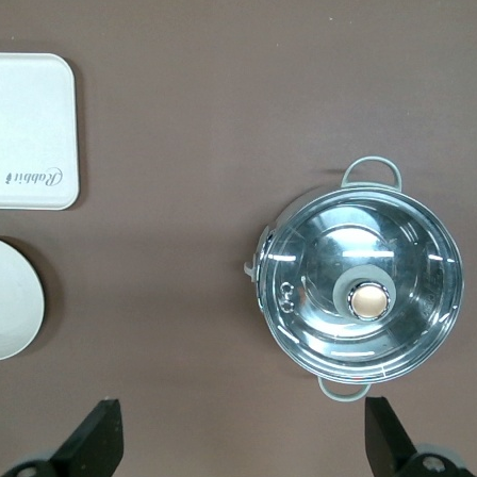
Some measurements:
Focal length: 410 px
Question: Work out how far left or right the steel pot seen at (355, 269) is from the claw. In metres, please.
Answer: Roughly 0.108 metres right for the steel pot seen at (355, 269).

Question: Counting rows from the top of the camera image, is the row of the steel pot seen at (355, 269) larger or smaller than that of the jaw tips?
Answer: The row number is smaller for the steel pot seen at (355, 269).

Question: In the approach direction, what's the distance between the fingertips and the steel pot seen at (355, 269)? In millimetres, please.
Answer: Roughly 301 millimetres ahead of the tips.

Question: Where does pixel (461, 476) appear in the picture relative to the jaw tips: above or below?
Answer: In the picture, pixel (461, 476) is below the jaw tips.

